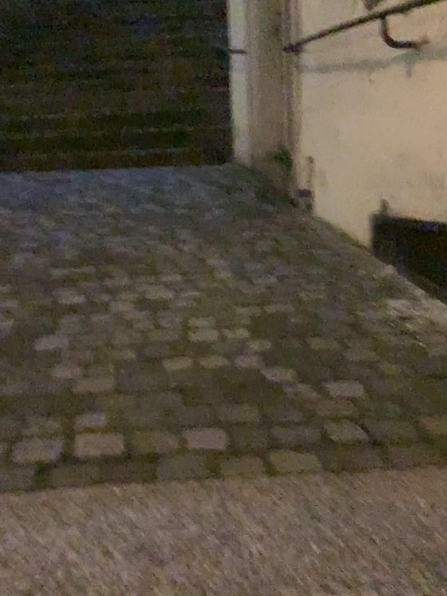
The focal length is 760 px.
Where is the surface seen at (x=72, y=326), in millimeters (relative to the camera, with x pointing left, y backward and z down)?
(433, -2170, 80)

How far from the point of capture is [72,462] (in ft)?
4.52

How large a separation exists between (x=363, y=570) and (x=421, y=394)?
2.30ft

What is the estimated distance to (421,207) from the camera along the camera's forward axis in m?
2.37

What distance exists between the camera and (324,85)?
3435 millimetres

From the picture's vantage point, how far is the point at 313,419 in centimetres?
153

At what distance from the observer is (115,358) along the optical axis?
190cm

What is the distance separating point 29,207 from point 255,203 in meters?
1.27

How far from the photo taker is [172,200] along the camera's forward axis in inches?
172

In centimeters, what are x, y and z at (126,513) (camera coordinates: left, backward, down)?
(16, -122, 35)

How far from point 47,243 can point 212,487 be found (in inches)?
88.3

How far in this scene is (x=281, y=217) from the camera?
12.6 feet

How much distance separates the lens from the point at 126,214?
13.0ft

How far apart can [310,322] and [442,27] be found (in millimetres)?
903

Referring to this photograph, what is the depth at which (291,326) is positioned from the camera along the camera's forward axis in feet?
7.00

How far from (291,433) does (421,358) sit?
0.55 m

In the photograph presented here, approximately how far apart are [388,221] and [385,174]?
0.54 feet

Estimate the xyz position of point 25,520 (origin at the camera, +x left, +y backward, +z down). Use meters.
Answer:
(0.32, -1.20, 0.36)
